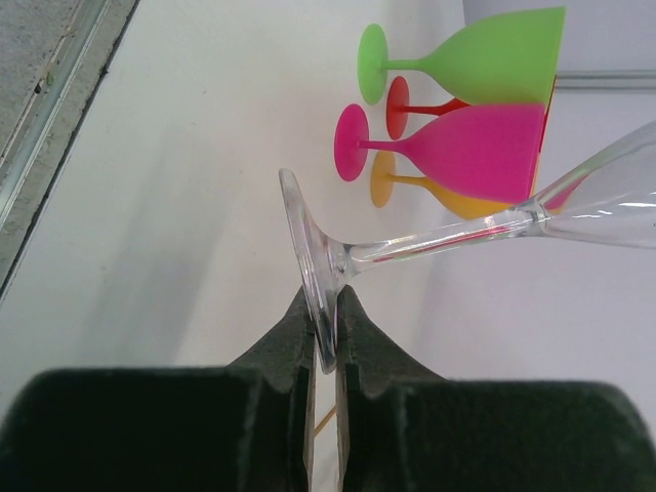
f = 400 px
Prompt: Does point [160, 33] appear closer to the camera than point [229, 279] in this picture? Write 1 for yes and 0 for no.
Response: 1

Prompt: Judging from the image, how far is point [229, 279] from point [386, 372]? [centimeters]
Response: 21.5 centimeters.

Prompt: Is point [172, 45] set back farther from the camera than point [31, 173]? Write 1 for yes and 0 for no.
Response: 1

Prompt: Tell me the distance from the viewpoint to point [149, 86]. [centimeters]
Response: 19.4 centimeters.

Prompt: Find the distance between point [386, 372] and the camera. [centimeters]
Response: 7.3 centimeters.

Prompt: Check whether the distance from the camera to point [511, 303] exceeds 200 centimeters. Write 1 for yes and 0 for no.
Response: 0

